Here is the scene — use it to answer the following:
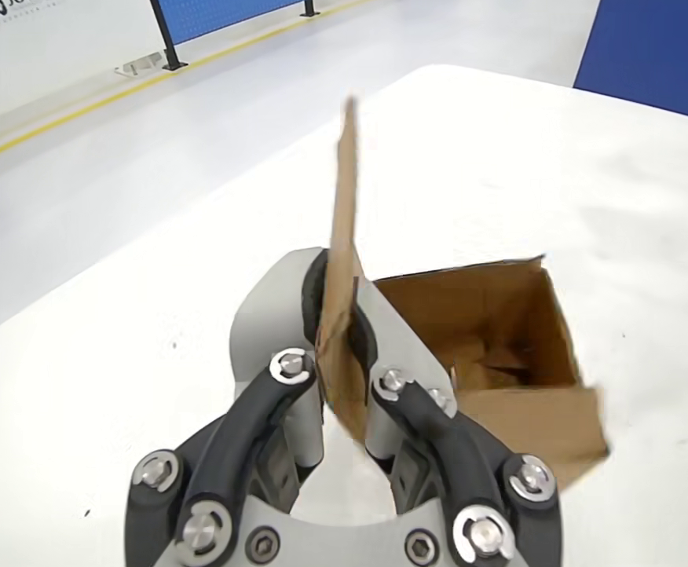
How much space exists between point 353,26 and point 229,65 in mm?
1111

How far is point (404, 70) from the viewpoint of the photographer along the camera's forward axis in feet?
7.371

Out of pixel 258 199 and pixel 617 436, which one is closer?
pixel 617 436

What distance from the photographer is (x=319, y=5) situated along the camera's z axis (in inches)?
134.71

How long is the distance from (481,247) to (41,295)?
1403 mm

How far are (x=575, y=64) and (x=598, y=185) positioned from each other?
2454 millimetres

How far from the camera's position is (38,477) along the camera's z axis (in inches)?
8.21

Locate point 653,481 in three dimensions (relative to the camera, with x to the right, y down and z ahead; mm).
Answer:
(167, 106, 192)

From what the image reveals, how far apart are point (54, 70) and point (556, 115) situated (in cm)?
268.8

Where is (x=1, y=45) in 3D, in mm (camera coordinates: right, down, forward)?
(-1796, -1246, 1807)

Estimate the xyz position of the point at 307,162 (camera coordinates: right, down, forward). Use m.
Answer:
(-0.042, -0.139, 0.431)

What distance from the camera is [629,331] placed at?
0.258 m

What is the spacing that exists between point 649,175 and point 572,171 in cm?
7.9

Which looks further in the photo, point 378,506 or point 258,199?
point 258,199

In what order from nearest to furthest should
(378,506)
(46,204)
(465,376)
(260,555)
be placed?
1. (260,555)
2. (378,506)
3. (465,376)
4. (46,204)

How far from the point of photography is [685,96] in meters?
0.741

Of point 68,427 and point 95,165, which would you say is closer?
point 68,427

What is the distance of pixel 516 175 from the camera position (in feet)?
1.281

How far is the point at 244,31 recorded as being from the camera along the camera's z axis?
2914 mm

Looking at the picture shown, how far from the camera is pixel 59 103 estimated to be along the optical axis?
85.44 inches

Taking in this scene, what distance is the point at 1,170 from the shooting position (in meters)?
1.796

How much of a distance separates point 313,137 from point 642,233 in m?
0.360

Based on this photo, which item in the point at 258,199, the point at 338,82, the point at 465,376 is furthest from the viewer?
the point at 338,82
